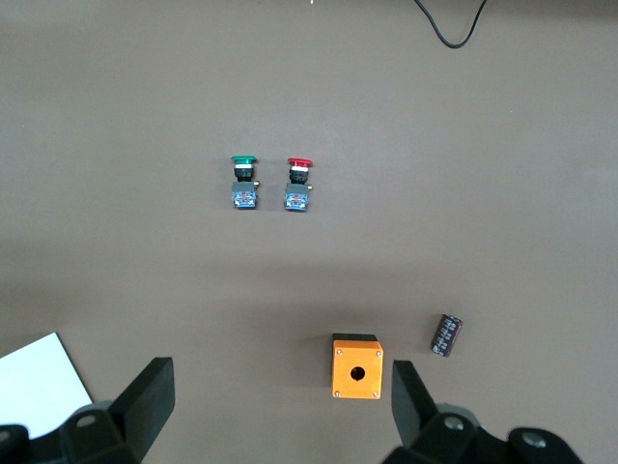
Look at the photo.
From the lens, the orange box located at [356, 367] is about 56.6 cm away.
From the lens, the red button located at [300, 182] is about 57.4 cm away.
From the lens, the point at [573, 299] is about 60.9 cm away.
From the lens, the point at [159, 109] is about 57.8 cm away.
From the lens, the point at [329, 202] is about 59.3 cm away.
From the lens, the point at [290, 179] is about 57.0 cm away.
